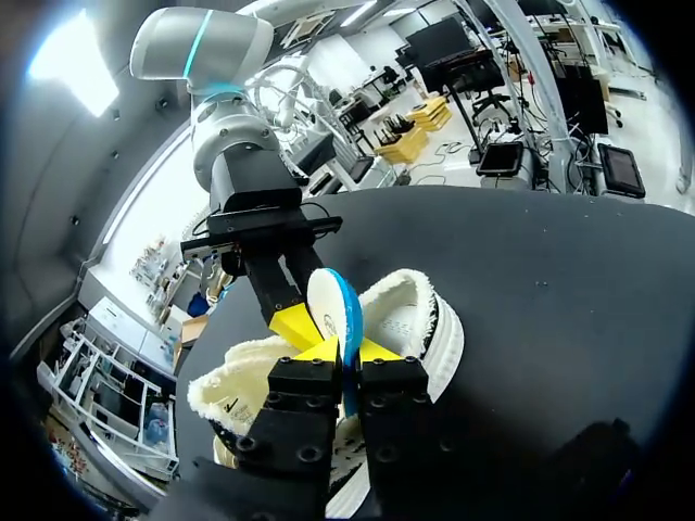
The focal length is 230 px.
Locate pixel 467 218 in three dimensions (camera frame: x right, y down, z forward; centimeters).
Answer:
(11.6, -3.6, 20.3)

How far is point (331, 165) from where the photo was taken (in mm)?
1371

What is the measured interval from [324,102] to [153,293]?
444.8 centimetres

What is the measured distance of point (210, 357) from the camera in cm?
38.6

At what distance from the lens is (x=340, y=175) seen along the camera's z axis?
1.43 m

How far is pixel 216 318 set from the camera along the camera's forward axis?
1.619ft

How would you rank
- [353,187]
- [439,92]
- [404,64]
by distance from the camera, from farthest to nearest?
[404,64]
[439,92]
[353,187]

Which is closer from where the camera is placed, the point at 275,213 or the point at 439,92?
the point at 275,213

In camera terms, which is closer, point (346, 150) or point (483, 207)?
point (483, 207)

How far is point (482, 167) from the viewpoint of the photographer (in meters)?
0.83

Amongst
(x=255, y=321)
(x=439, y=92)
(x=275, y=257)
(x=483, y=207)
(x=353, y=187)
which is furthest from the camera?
(x=439, y=92)

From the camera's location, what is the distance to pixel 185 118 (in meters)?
2.88

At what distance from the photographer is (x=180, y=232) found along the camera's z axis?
11.596 ft

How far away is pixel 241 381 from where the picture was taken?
0.11 metres

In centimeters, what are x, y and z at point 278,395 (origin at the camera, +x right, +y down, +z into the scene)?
(-2.5, 5.0, 6.8)

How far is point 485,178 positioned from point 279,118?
1139 millimetres

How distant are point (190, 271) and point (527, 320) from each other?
452.6cm

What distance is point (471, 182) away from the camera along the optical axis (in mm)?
1351

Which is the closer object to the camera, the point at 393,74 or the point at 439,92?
the point at 439,92

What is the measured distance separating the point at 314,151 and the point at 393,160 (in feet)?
3.76

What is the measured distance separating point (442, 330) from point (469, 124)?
1.70 m

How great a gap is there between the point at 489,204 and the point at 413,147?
6.941ft

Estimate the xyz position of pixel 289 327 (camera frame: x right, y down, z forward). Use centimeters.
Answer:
(-3.4, 4.1, 12.3)
